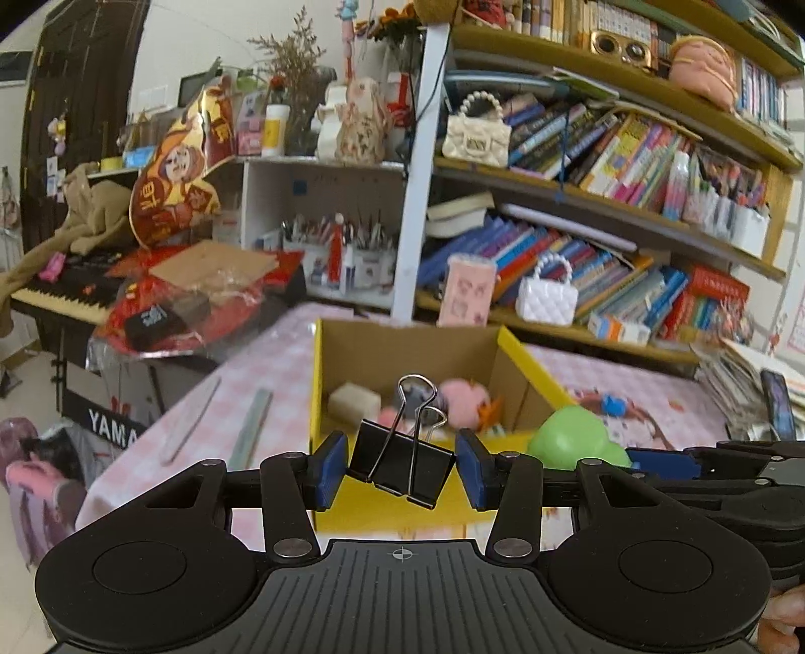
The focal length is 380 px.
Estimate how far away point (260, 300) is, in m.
0.64
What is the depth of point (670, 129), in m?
0.56
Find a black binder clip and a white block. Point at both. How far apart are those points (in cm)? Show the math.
Black binder clip: at (403, 463), depth ≈ 14.1 cm
White block: at (355, 403), depth ≈ 43.6 cm
Difference across the image ≈ 6.1 cm
Depth difference = 43.6 - 14.1 = 29.5 cm
Straight-line distance = √(difference across the image² + depth difference²) = √(6.1² + 29.5²) = 30.1 cm
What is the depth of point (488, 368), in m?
0.50
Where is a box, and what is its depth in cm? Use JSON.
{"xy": [518, 352], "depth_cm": 43.0}
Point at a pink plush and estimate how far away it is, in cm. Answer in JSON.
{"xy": [466, 398], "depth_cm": 44.8}
